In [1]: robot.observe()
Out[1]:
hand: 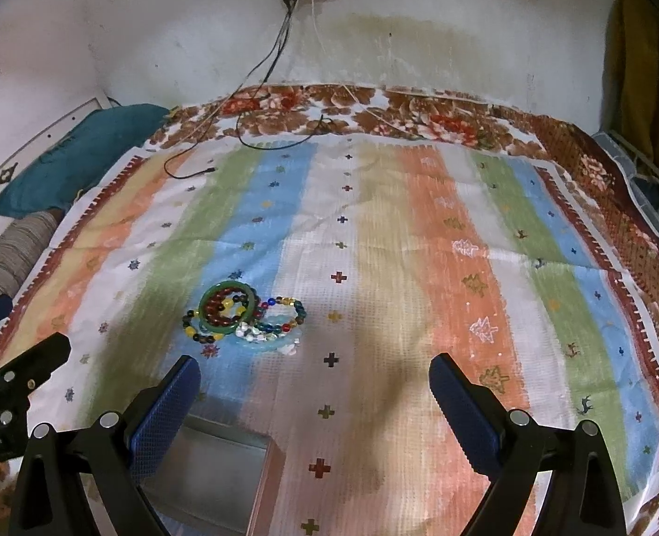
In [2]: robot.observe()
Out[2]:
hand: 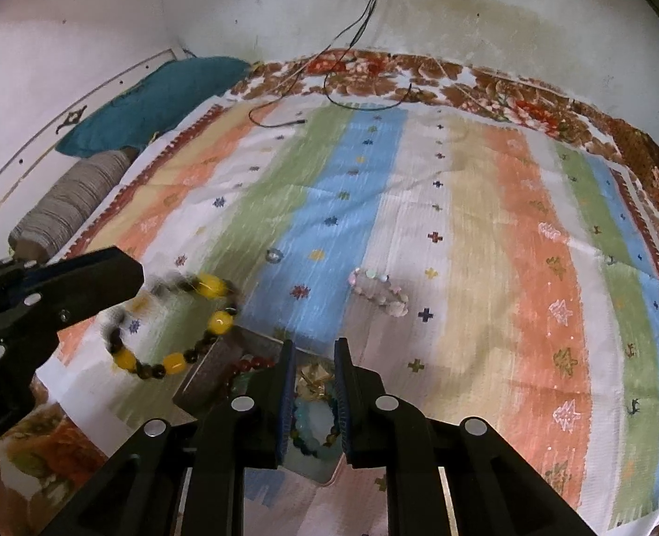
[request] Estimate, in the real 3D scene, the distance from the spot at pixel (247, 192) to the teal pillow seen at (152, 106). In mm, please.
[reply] 560 mm
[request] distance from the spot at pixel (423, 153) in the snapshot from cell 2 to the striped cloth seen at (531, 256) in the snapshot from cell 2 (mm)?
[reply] 274 mm
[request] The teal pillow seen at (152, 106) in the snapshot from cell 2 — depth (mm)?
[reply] 635 mm
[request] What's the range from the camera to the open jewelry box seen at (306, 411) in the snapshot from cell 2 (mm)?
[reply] 240 mm
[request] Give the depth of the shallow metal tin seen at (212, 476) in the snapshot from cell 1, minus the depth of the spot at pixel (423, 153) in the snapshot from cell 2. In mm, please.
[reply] -286 mm
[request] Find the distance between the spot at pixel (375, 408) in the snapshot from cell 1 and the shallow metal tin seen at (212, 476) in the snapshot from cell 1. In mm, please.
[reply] 175 mm
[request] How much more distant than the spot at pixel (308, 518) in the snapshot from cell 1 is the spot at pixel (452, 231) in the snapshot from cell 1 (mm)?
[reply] 259 mm
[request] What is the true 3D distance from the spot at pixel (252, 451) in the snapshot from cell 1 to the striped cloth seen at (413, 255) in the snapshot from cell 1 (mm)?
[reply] 318 mm
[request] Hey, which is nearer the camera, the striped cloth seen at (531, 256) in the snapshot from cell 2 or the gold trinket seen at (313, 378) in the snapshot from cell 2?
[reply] the gold trinket
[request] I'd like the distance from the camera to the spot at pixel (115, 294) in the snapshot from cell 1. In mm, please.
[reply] 353 mm
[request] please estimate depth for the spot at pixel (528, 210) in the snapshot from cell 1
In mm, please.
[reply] 491 mm
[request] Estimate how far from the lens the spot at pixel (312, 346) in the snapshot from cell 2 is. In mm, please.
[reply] 285 mm
